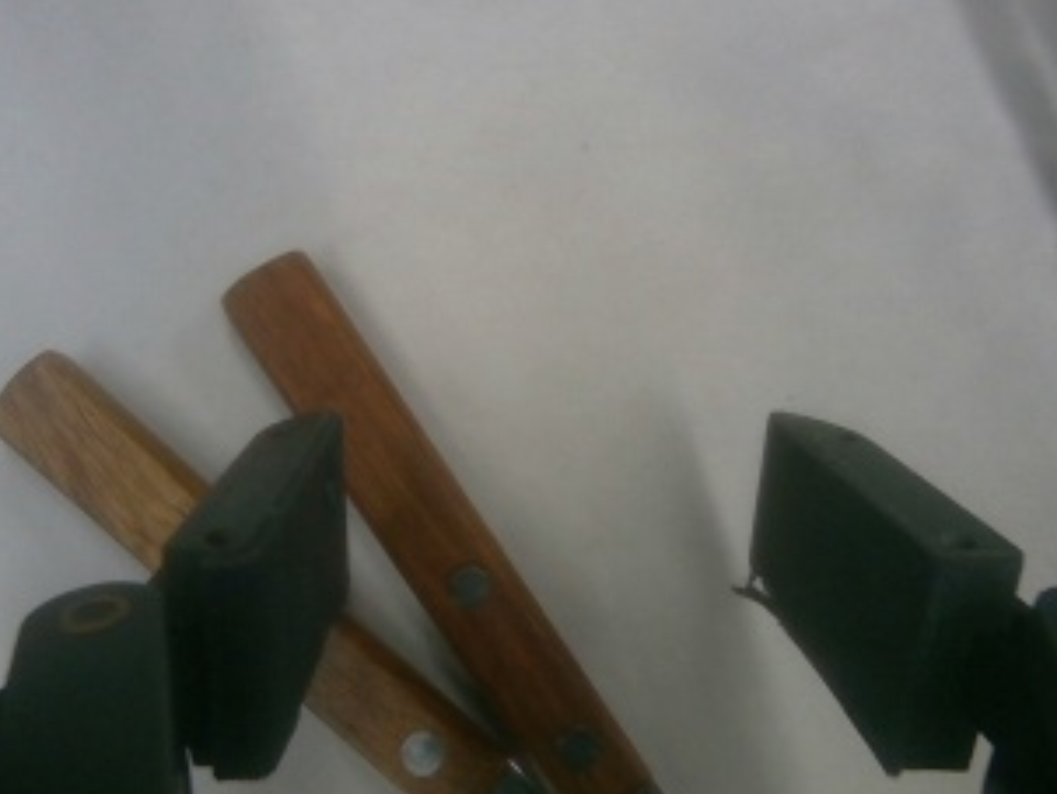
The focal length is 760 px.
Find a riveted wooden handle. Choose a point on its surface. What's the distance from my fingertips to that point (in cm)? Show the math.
Where the fingertips would meet: at (542, 457), depth: about 11.2 cm
Riveted wooden handle: at (288, 316), depth: about 12.2 cm
Forward = object depth - fingertip depth = 12.2 - 11.2 = 1.0 cm
Right of the fingertips: about -4.0 cm
Down from the fingertips: about -2.2 cm
Straight-line distance = sqrt(forward^2 + right^2 + down^2) = sqrt(1.0^2 + (-4.0)^2 + (-2.2)^2) = 4.7 cm
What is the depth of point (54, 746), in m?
0.051
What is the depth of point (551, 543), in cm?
12.4
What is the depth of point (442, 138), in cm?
13.6
